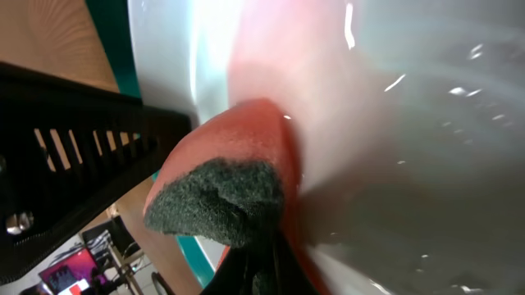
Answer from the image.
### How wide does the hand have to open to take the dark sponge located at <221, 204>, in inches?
0.9 in

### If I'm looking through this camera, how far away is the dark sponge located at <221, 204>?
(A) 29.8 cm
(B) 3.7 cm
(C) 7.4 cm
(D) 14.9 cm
(C)

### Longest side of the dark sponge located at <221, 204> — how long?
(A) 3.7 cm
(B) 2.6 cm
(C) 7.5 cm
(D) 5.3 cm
(A)

